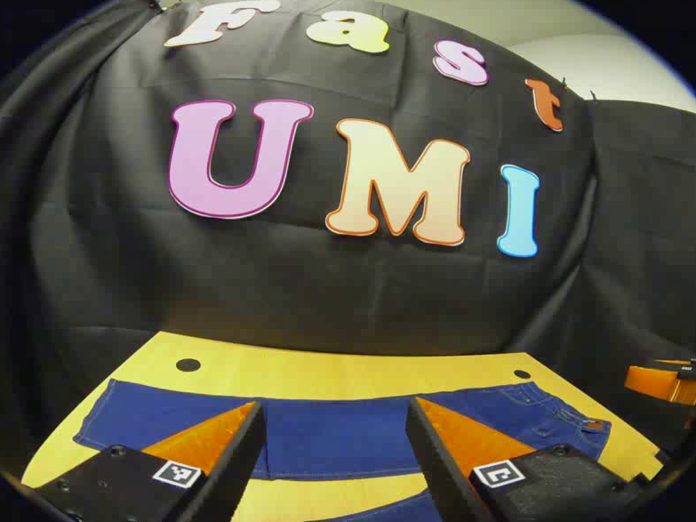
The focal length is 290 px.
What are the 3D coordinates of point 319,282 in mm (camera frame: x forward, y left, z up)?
(658, 66, -56)

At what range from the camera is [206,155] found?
0.571m

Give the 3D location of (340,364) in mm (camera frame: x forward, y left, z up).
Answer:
(609, 17, -266)

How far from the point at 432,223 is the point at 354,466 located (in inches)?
23.48

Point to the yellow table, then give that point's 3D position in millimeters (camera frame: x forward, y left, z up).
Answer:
(340, 370), at (583, 17, -273)

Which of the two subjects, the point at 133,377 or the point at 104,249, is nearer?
the point at 133,377

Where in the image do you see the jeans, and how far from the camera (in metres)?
(340, 435), 0.364 metres

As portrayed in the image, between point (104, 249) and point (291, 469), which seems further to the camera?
point (104, 249)

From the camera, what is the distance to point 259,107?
0.568 meters

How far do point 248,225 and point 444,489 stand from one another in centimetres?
63.4

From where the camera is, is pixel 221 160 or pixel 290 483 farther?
pixel 221 160

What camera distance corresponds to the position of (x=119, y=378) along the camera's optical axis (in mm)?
362

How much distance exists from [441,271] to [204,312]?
604 mm

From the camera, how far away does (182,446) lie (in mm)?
80

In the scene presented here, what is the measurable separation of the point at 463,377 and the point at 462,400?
0.120 metres

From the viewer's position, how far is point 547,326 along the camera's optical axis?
802 mm

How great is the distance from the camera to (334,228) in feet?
2.089

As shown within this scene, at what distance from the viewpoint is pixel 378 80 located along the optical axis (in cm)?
60.0

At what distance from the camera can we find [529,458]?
6.3 cm
